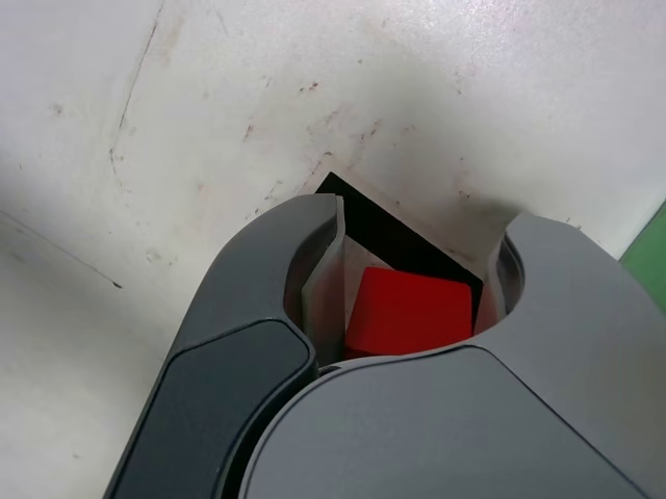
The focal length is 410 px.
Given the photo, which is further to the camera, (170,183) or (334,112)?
(170,183)

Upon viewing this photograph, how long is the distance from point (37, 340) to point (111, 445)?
3.36 inches

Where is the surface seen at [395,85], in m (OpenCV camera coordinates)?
(0.022, -0.055, 0.136)

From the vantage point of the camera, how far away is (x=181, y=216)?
173 millimetres

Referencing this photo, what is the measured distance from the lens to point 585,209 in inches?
5.65

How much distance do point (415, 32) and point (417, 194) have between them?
54 mm

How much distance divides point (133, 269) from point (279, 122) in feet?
0.335

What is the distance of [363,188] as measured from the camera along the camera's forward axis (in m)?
0.154

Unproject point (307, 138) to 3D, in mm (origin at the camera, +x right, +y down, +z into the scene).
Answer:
(-8, -41, 149)

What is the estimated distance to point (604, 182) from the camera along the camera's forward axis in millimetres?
138

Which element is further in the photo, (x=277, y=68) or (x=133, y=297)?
(x=133, y=297)

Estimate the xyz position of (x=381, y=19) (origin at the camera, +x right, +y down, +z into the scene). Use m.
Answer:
(0.016, -0.073, 0.127)

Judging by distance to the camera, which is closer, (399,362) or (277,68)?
(399,362)

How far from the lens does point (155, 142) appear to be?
16.0cm

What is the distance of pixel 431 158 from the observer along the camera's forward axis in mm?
145

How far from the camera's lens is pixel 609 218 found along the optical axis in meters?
0.143

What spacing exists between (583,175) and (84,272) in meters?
0.218

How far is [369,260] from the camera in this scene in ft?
0.551

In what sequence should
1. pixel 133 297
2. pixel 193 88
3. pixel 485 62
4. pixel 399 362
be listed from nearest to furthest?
pixel 399 362 < pixel 485 62 < pixel 193 88 < pixel 133 297

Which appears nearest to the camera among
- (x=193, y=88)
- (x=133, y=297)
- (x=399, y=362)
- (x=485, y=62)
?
(x=399, y=362)

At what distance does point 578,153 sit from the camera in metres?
0.135

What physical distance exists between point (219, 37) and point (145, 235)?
0.090 m

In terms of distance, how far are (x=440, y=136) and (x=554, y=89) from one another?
0.037 metres
